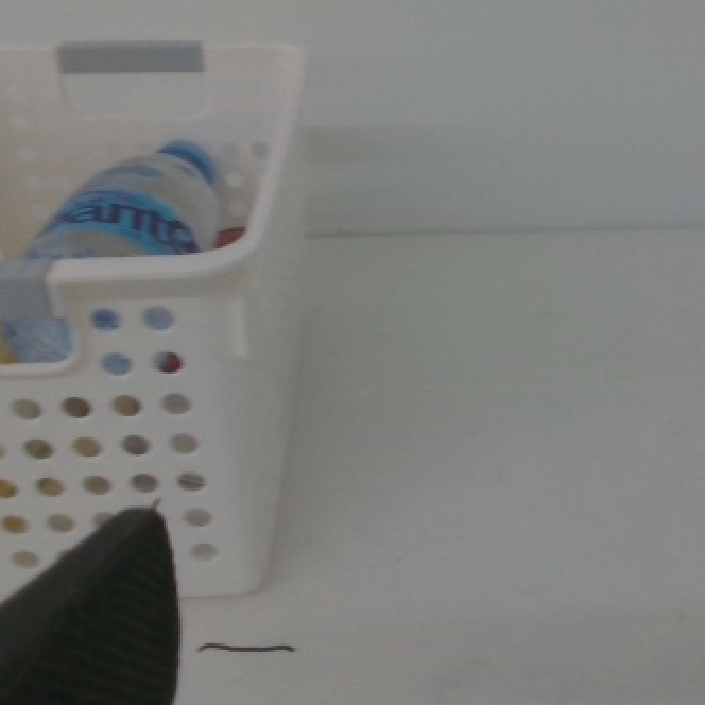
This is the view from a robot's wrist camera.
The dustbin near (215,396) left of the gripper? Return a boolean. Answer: True
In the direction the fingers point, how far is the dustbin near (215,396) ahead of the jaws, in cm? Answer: 17.1 cm.
